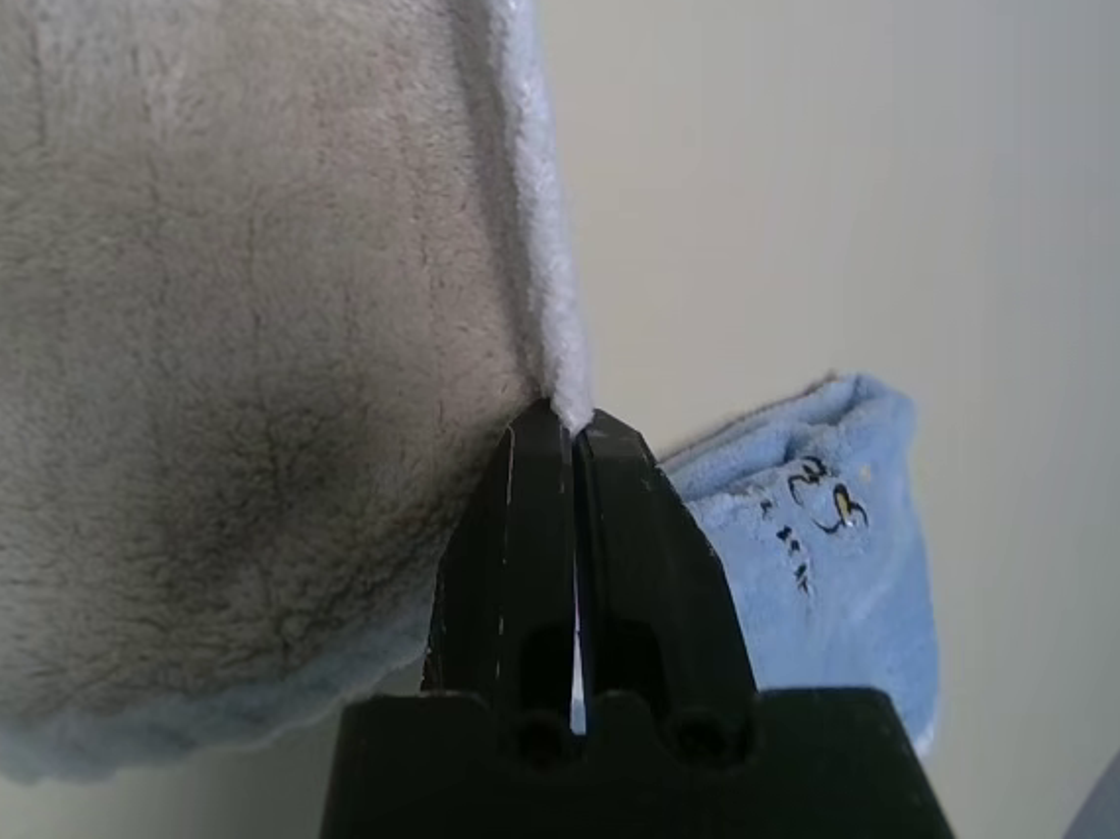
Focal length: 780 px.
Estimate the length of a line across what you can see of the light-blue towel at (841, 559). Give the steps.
True size ≈ 12.0 cm
Endpoints: (773, 405), (927, 751)
Apparent size = sqrt((927 - 773)^2 + (751 - 405)^2) = 379 px
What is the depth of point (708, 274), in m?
0.219
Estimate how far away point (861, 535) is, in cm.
19.8
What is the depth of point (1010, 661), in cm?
42.0
